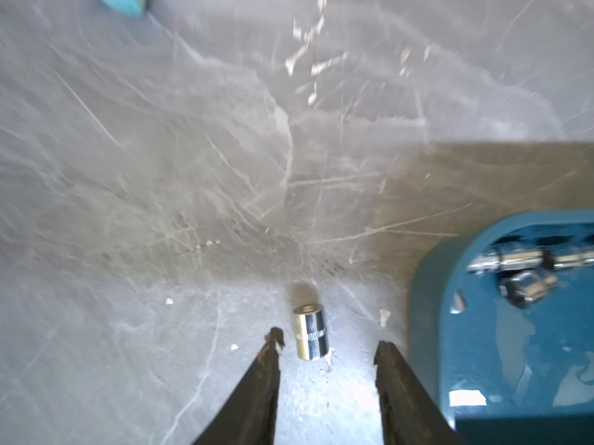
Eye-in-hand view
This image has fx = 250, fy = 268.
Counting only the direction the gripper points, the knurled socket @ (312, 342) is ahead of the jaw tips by 1.4in.
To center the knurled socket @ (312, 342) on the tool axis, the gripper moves 0.3in to the left and 1.5in down.
